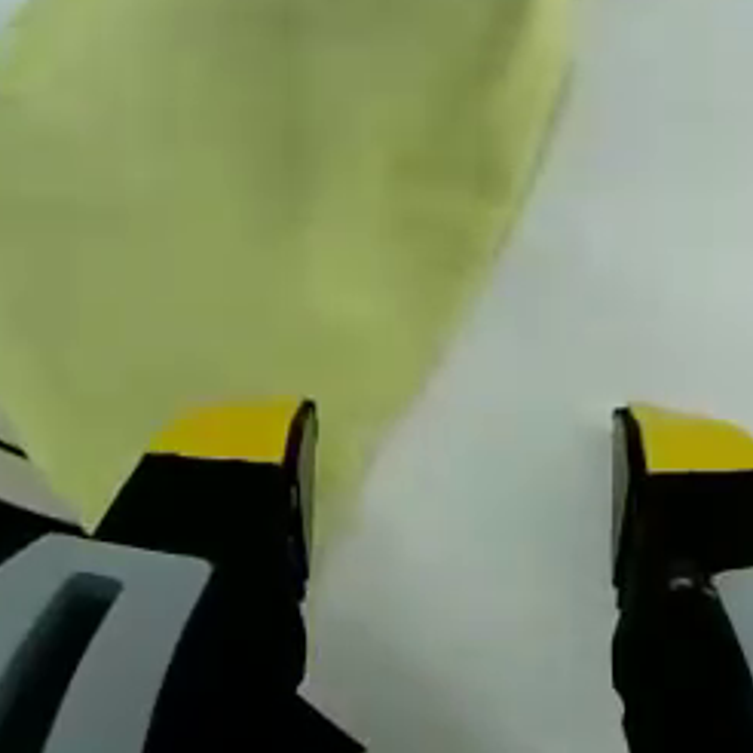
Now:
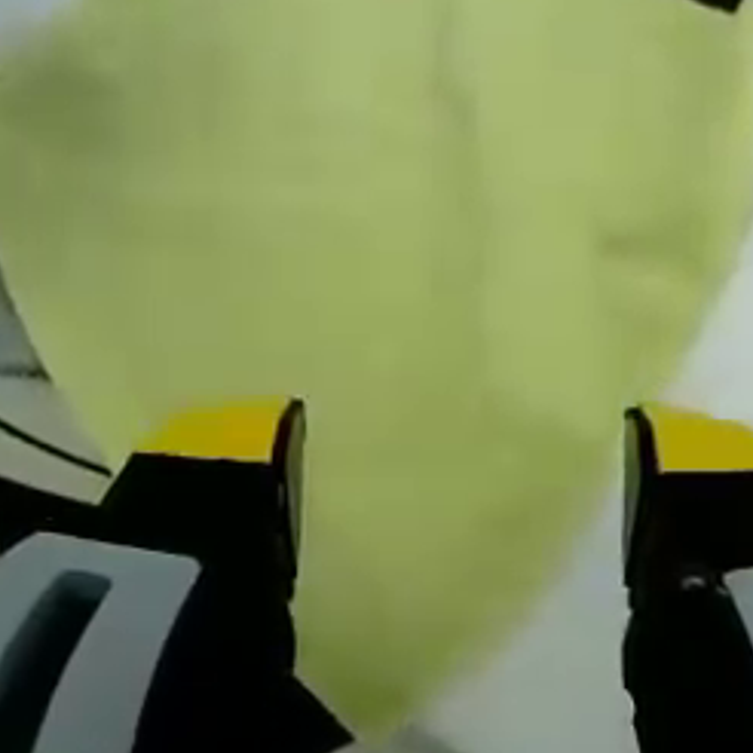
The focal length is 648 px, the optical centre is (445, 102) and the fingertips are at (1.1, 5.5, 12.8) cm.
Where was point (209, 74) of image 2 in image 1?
[108, 87]
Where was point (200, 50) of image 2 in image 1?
[101, 65]
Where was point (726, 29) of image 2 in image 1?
out of view
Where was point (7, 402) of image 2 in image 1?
out of view
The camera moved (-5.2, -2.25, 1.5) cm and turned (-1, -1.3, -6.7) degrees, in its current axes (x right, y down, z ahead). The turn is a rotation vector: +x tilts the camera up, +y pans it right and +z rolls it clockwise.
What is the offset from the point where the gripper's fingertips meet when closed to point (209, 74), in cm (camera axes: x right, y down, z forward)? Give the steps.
In image 1: (108, 87)
Lens distortion: too large to triangulate
Estimated depth ~ 25.3 cm
Right of the camera ~ -9.7 cm
Down from the camera ~ -1.1 cm
From the fingertips = (right, down, depth) - fingertips = (-9.7, -1.1, 25.3) - (1.1, 5.5, 12.8) = (-10.8, -6.6, 12.5) cm
Is that point where the fingertips would close? no
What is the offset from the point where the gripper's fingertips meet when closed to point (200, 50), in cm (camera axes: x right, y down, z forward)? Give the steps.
In image 1: (101, 65)
Lens distortion: too large to triangulate
Estimated depth ~ 26.5 cm
Right of the camera ~ -10.6 cm
Down from the camera ~ -2.2 cm
From the fingertips = (right, down, depth) - fingertips = (-10.6, -2.2, 26.5) - (1.1, 5.5, 12.8) = (-11.7, -7.7, 13.7) cm
Is that point where the fingertips would close? no
